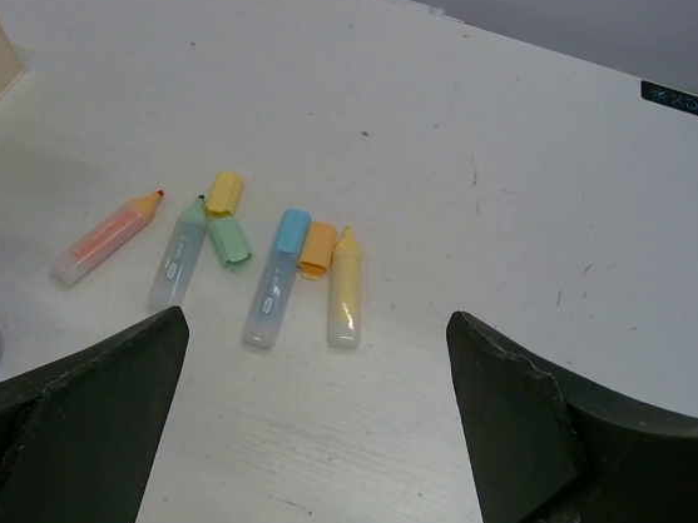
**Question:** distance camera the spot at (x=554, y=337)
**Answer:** 38.7 cm

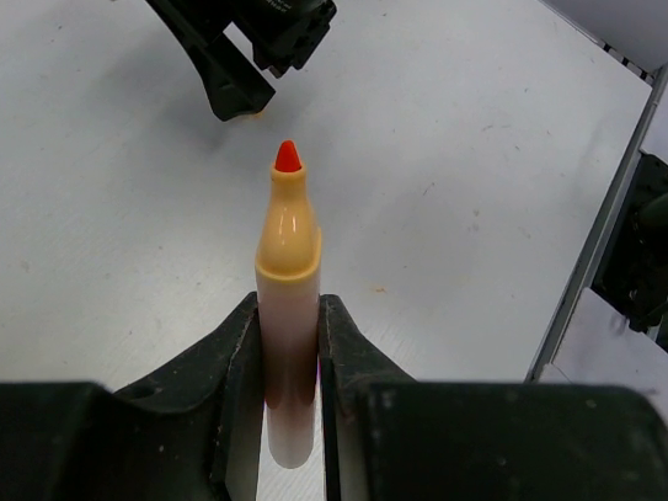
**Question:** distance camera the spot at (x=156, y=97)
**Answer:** 39.1 cm

